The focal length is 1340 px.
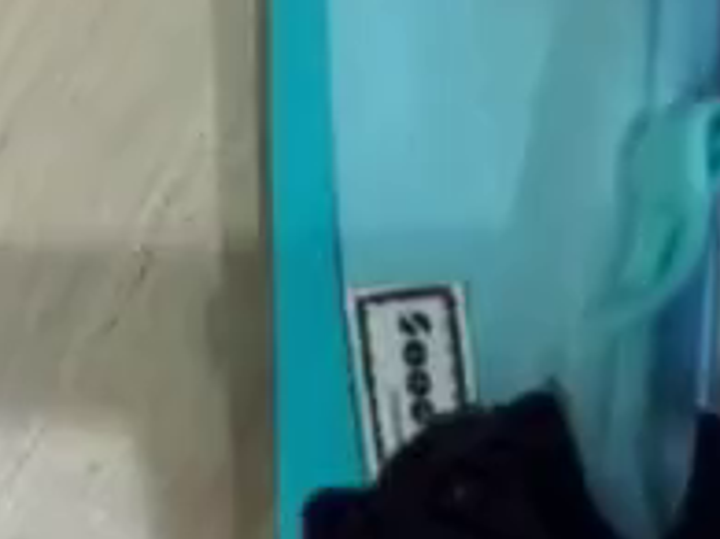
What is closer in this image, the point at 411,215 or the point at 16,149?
the point at 411,215

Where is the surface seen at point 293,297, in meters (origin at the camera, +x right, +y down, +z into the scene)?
(-0.011, 0.004, 0.212)

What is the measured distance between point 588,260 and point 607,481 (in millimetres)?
30

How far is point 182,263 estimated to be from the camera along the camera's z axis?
0.255 metres

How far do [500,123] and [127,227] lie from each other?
88 mm

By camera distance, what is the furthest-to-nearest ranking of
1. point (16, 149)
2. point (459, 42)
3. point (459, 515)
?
point (16, 149) > point (459, 42) > point (459, 515)

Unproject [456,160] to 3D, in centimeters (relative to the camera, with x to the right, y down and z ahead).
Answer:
(1.4, -1.6, 19.9)

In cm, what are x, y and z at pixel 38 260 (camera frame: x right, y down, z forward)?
(-6.0, -0.2, 24.9)

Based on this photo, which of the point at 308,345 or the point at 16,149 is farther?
the point at 16,149

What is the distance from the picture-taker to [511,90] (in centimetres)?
19.5

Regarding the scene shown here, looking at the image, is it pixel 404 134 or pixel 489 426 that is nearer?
pixel 489 426

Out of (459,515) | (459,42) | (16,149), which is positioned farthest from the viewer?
(16,149)

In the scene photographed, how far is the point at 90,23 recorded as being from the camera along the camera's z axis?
25.7 cm

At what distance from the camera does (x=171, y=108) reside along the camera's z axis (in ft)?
0.848

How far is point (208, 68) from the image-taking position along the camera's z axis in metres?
0.261

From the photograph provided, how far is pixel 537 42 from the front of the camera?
19.3 centimetres

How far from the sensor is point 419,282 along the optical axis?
0.201 meters

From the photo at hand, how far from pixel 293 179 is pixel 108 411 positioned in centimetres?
6.5

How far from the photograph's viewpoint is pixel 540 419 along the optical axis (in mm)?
177

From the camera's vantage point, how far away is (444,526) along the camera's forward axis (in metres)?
0.158

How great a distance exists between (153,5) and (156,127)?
2.4 centimetres

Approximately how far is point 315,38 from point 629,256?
64 millimetres

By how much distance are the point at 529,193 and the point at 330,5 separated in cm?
4.6
